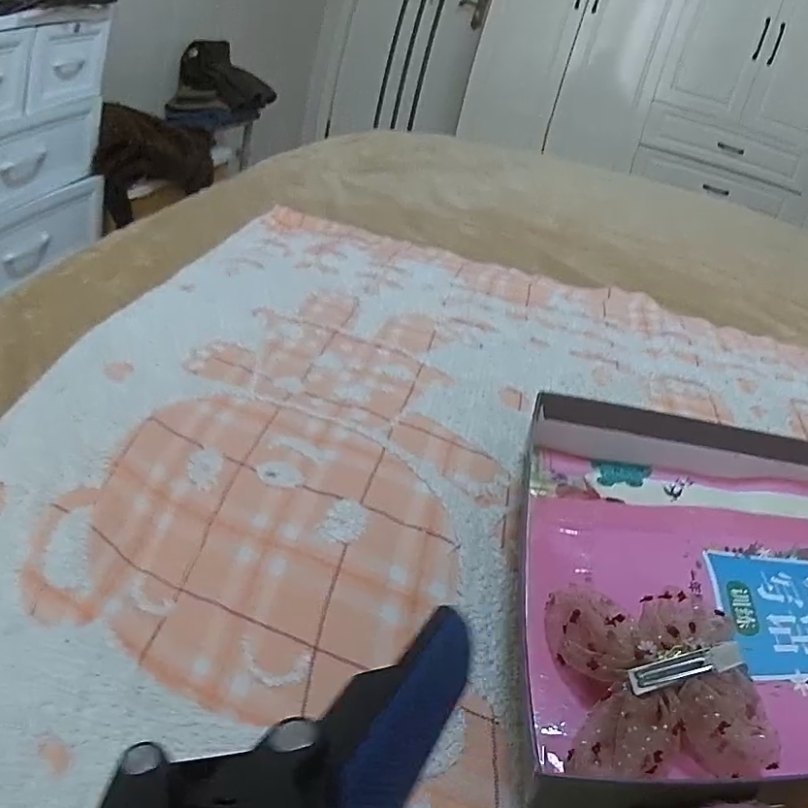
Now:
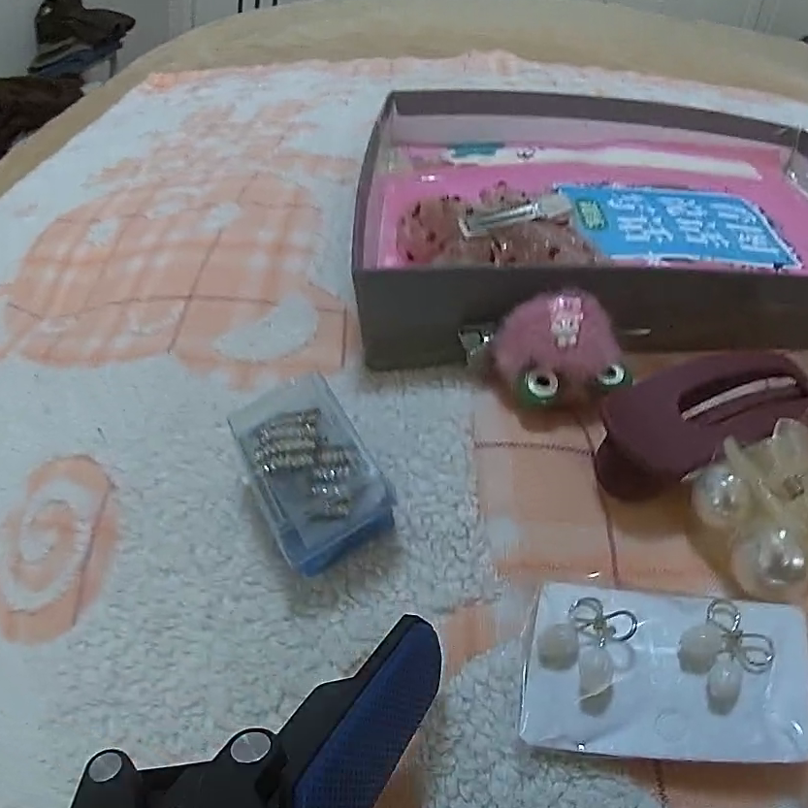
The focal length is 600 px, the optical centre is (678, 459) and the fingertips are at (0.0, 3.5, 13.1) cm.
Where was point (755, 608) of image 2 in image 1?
out of view
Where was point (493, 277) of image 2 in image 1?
[676, 789]
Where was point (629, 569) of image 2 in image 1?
out of view
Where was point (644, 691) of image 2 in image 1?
out of view
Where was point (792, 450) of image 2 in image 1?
out of view
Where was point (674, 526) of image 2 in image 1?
out of view
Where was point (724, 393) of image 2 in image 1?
out of view
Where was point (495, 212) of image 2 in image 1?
[664, 662]
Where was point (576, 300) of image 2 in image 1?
out of view
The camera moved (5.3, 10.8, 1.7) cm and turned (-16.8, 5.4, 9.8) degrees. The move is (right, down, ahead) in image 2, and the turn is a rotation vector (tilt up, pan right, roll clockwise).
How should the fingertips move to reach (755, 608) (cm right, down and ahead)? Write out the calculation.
In image 1: out of view, so can't triangulate
Depth by eye ≈ 13.6 cm
Right of the camera = (x - centre x) · depth / focal length = (755 - 678) · 13.6 / 600 = 1.7 cm
Down from the camera = (y - centre y) · depth / focal length = (608 - 459) · 13.6 / 600 = 3.4 cm
Offset = (right, down, depth) - fingertips = (1.7, 3.4, 13.6) - (0.0, 3.5, 13.1) = (1.7, -0.1, 0.5) cm
Between the fingers? maybe
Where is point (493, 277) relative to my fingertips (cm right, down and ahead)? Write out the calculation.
In image 1: (676, 789)
Lens distortion: too large to triangulate
Depth by eye ≈ 17.4 cm
Right of the camera ≈ -5.8 cm
Down from the camera ≈ -5.6 cm
Offset = (right, down, depth) - fingertips = (-5.8, -5.6, 17.4) - (0.0, 3.5, 13.1) = (-5.8, -9.1, 4.3) cm
Between the fingers? no
